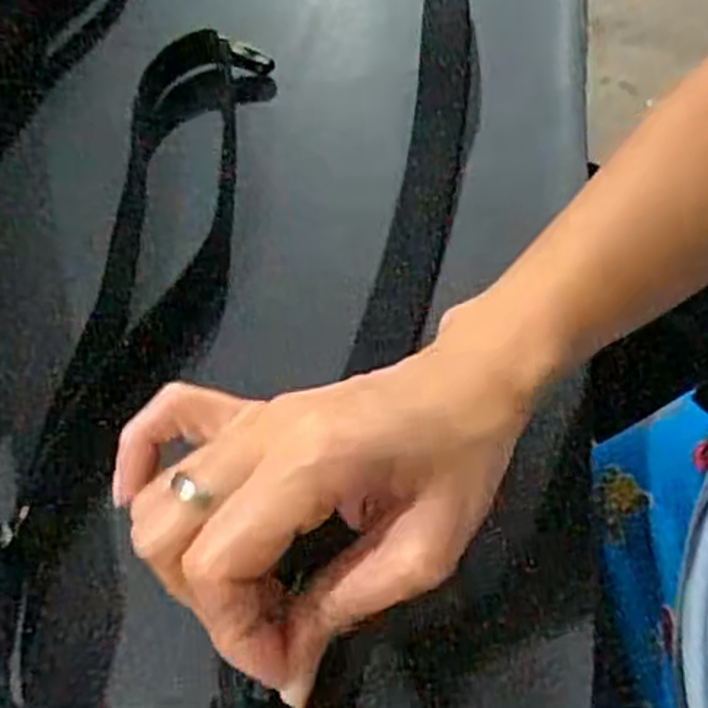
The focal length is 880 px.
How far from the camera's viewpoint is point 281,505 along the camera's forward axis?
24.2cm

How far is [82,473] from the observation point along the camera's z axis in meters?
0.376

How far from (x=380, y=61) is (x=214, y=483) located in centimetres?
37.6

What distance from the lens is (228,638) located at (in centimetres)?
25.0

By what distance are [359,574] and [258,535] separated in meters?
0.038

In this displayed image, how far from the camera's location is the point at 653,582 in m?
0.414

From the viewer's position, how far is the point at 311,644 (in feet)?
0.870

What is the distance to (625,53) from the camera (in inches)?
68.66

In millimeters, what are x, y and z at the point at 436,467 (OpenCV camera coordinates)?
(25, 33, 259)

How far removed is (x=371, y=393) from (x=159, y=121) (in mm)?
289

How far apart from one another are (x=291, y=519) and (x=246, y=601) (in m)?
0.027

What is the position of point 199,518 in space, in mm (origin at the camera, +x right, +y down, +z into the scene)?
(-41, 45, 252)

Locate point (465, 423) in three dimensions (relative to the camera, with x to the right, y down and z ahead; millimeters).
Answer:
(35, 21, 269)

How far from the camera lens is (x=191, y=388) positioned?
0.293 metres

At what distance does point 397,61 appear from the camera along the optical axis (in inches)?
21.90

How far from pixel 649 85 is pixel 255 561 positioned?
174.1 centimetres

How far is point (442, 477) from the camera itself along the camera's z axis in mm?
260
